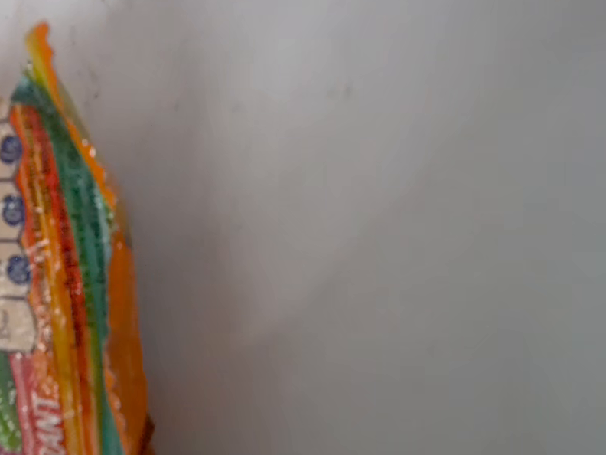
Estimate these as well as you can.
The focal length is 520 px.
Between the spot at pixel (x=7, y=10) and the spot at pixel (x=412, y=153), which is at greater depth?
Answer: The spot at pixel (x=7, y=10) is the farther one.
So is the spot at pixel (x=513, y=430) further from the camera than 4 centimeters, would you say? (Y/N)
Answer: Y
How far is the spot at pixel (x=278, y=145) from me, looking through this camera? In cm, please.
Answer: Close to 8.0 centimeters.
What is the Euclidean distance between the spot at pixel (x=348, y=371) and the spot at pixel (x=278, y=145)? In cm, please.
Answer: It comes to 3.2 centimeters.
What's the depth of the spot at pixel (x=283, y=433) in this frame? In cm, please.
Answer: It's roughly 8.3 centimeters from the lens.
